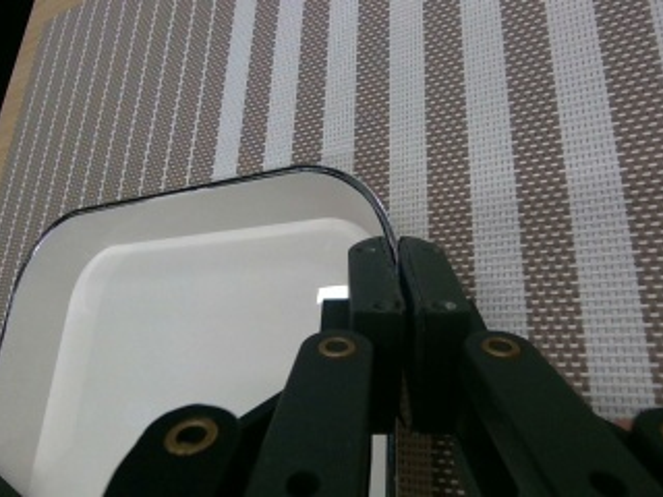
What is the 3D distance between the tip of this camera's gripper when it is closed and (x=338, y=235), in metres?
0.020

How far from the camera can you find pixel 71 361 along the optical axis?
6.81 inches

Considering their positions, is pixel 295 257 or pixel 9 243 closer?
pixel 295 257

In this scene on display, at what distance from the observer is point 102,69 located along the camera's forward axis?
0.223m

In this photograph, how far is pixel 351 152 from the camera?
0.136 m

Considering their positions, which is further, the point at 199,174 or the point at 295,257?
the point at 199,174

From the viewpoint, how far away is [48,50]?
258 mm

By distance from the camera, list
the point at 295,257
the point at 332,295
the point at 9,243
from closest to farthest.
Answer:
the point at 332,295 → the point at 295,257 → the point at 9,243

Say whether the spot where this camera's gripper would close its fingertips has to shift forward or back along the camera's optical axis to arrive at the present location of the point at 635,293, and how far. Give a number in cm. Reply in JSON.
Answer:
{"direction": "back", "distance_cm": 2.1}

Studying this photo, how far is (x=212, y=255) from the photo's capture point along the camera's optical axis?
15.2 centimetres

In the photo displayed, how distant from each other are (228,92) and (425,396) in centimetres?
14.0

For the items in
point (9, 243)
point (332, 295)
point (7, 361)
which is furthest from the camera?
point (9, 243)

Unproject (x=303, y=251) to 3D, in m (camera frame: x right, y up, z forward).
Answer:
(-0.008, -0.001, 0.134)

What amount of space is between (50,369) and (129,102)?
0.115 m

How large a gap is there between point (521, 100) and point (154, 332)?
13.5 cm

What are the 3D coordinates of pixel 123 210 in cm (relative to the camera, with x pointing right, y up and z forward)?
(-6.8, 1.3, 15.2)

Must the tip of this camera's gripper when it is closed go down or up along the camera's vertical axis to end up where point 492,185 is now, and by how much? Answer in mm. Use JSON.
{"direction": "up", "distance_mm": 22}

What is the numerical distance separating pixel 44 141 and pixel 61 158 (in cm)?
2.1

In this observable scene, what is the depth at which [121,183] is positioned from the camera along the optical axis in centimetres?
19.0

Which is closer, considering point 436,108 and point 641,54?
point 641,54

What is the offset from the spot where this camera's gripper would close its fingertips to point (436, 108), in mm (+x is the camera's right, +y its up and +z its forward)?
(15, 46, 14)

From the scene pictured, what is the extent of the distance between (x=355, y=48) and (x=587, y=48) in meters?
0.070

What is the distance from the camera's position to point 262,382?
0.402 feet

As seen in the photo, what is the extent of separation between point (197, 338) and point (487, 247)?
9.4 cm

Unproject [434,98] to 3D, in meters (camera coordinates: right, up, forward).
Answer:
(0.029, 0.043, 0.127)

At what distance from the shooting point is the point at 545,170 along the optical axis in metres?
0.106

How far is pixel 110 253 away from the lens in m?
0.179
